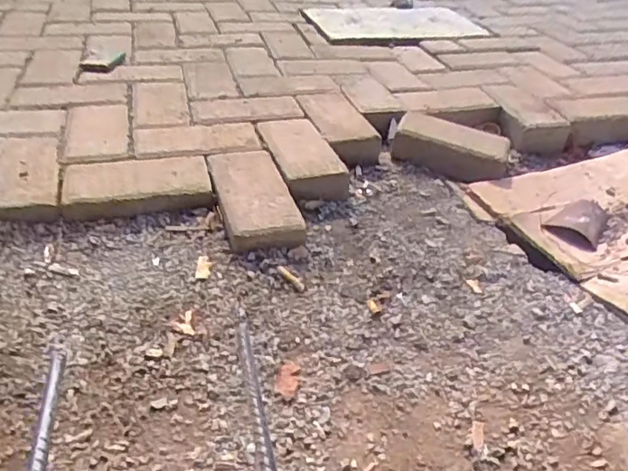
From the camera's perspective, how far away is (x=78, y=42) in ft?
3.736

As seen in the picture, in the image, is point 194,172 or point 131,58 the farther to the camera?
point 131,58

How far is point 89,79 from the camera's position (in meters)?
1.034

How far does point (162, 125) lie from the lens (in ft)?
3.091

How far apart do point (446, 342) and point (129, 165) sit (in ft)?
1.718

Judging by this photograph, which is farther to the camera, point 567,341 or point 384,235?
point 384,235

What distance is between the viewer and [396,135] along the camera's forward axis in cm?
107.8

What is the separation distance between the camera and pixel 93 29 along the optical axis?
1.214 metres

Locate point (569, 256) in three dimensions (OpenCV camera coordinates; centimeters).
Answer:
(39.5, 3.2, 83.5)

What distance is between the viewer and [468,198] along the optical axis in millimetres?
964

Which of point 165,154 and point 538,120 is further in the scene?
point 538,120

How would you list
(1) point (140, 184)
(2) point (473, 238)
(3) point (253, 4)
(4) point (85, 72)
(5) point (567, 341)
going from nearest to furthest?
(5) point (567, 341) < (1) point (140, 184) < (2) point (473, 238) < (4) point (85, 72) < (3) point (253, 4)

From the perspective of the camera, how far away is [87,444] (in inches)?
20.68

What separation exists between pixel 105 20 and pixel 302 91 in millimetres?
542

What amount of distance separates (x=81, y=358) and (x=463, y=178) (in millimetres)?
739

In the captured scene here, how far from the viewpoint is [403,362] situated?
637 mm

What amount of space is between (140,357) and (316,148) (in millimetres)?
473

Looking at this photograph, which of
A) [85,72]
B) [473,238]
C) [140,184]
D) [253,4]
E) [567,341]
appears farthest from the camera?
[253,4]

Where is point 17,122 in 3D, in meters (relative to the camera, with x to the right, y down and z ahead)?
(-0.486, -0.185, 0.889)

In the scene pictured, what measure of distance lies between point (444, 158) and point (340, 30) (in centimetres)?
72.8

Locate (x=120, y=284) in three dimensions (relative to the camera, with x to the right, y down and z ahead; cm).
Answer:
(-24.9, 6.3, 69.8)

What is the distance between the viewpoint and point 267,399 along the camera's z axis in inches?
22.82

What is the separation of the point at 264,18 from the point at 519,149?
2.560 feet
